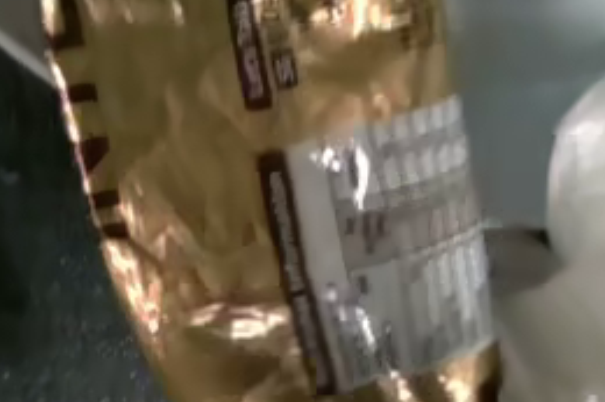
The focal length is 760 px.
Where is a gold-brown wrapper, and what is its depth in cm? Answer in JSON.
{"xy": [245, 15], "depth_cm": 7.7}
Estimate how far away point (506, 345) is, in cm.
9.7
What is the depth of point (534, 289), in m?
0.097
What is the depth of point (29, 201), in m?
0.111
